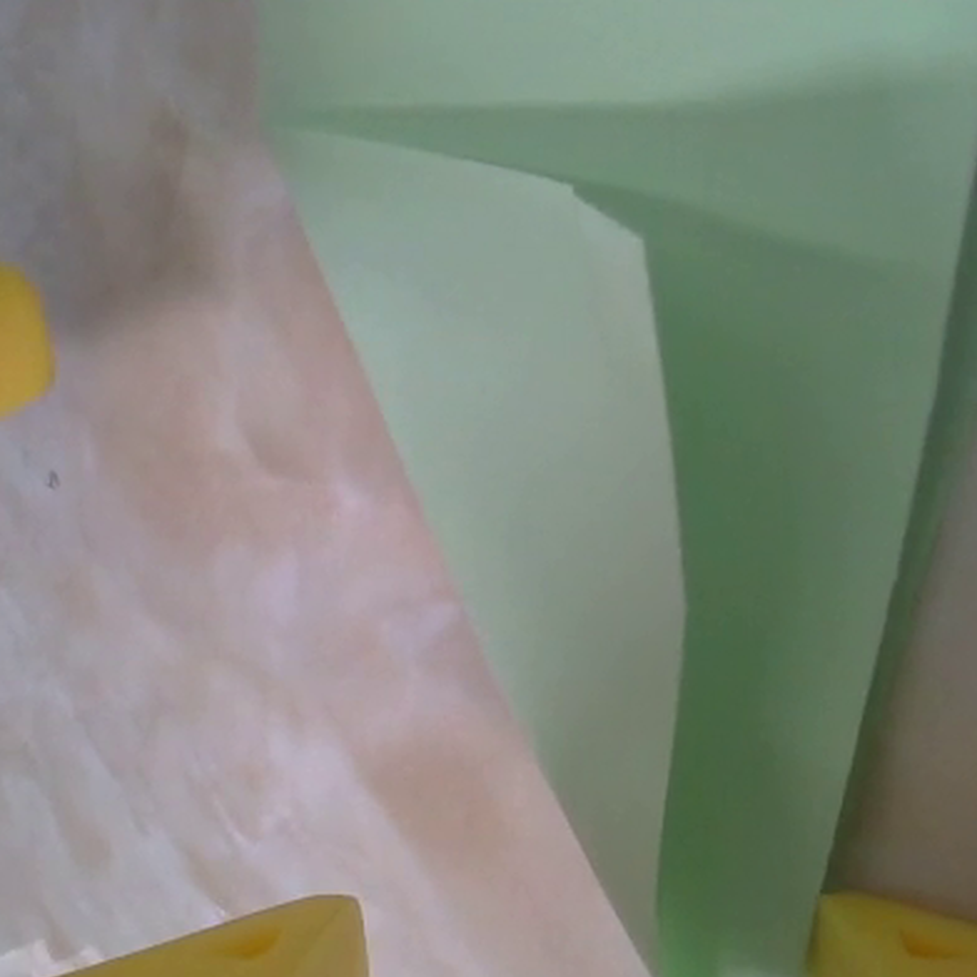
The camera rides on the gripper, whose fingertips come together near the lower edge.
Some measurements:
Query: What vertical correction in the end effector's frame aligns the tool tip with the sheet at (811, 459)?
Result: 4.3cm up.
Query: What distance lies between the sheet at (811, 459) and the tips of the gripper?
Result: Roughly 5.0cm.
